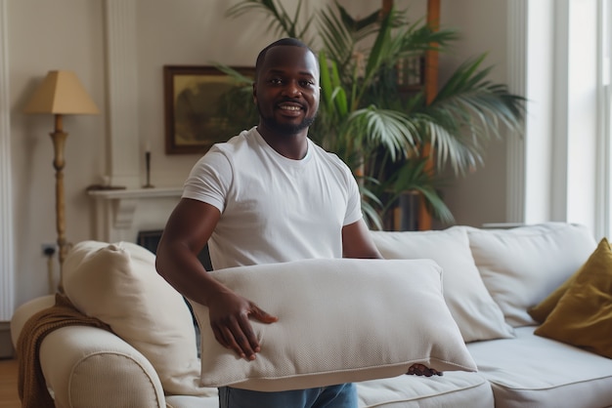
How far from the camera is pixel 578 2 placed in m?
4.35

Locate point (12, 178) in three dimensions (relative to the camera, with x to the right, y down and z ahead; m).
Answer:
(-1.73, -0.15, 4.84)

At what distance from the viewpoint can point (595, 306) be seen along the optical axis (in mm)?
3031

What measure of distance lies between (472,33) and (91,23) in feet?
7.49

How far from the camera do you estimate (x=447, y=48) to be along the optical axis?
4.86m

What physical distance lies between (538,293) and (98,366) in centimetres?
197

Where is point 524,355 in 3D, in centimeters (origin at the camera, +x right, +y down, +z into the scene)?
(77, 54, 291)

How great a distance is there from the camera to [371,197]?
14.7 feet

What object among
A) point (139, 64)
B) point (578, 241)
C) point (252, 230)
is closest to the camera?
point (252, 230)

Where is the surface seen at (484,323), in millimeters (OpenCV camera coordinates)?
(671, 451, 3096)

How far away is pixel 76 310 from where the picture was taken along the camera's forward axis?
2.53m

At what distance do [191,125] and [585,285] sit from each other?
287cm

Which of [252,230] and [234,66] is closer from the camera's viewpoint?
[252,230]

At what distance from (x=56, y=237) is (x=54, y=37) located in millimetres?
1199

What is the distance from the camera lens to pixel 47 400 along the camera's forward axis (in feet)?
7.85

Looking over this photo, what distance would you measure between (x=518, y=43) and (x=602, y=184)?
88 centimetres

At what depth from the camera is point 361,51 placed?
4.72m

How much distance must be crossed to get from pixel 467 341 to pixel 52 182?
2.90 meters

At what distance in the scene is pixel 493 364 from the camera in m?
2.81

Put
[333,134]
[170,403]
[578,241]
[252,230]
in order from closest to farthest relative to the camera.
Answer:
[252,230] → [170,403] → [578,241] → [333,134]

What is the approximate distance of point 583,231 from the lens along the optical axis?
360cm

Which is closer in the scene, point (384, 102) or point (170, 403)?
point (170, 403)

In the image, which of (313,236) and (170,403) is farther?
(170,403)
